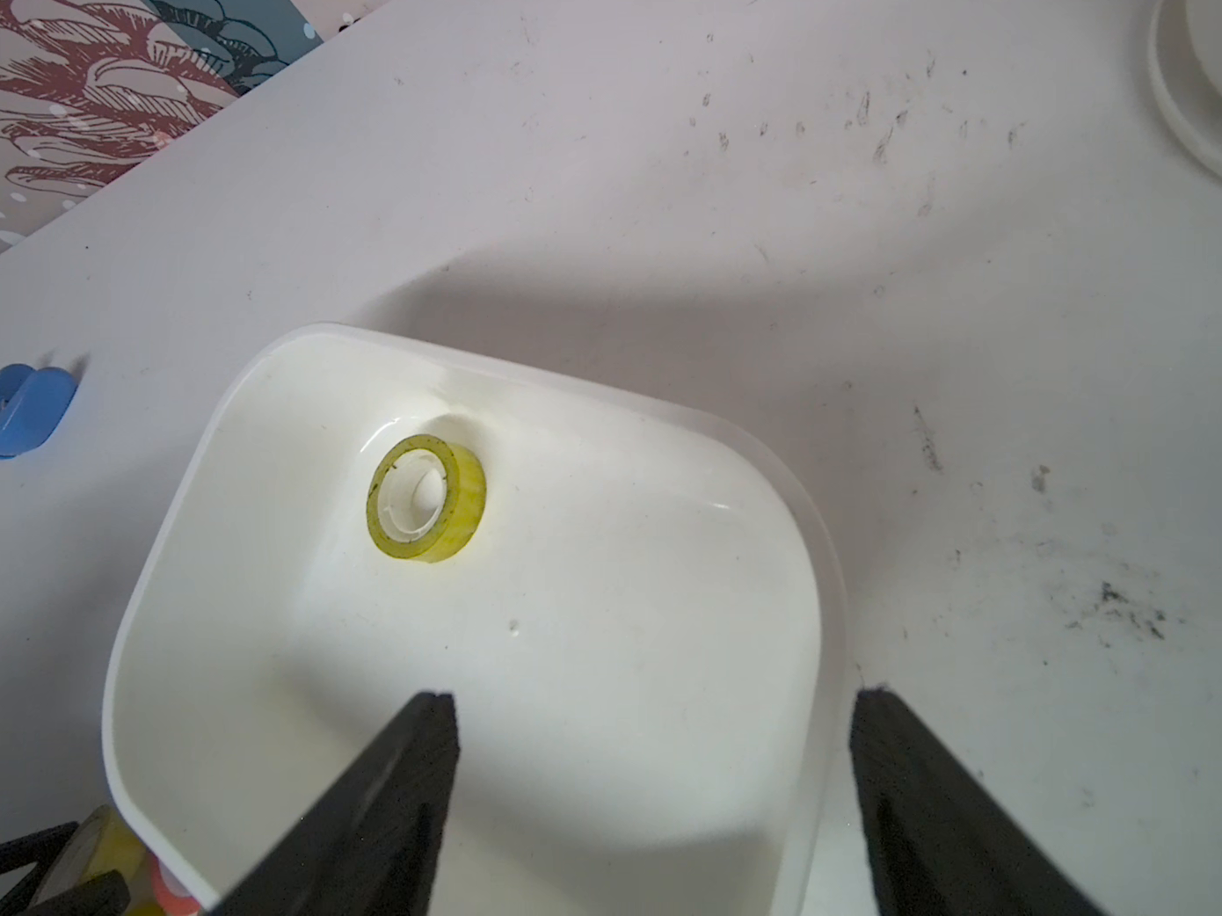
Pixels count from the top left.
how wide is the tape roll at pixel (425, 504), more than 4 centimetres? Yes
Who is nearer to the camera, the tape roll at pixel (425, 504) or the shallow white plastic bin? The shallow white plastic bin
